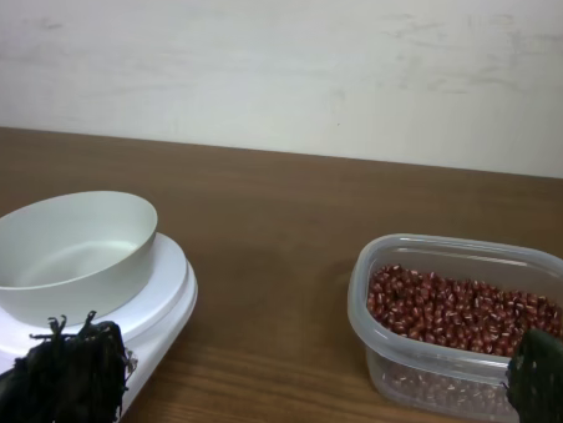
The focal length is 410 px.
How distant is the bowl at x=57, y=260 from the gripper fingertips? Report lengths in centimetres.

Distance is 31.4 centimetres.

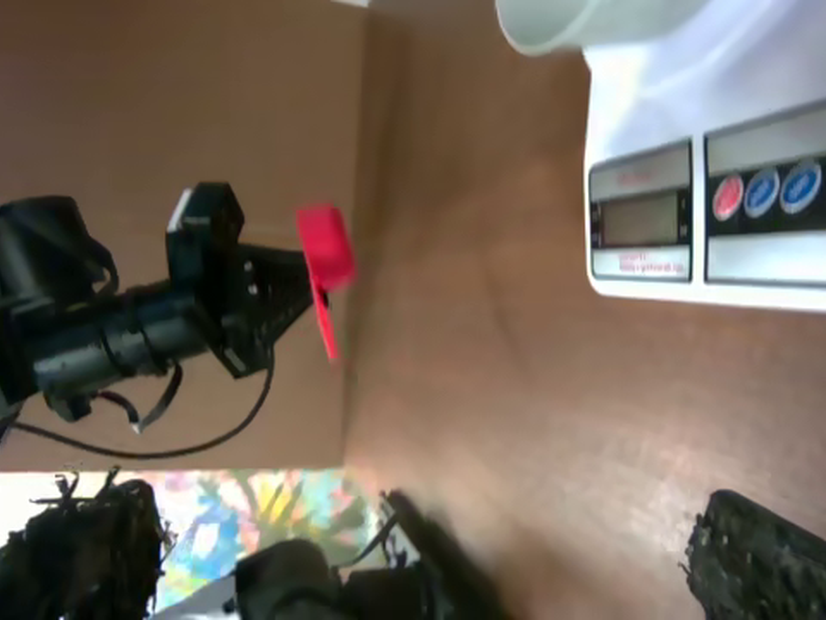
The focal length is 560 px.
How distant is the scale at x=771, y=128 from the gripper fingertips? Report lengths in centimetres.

Distance is 16.9 centimetres.

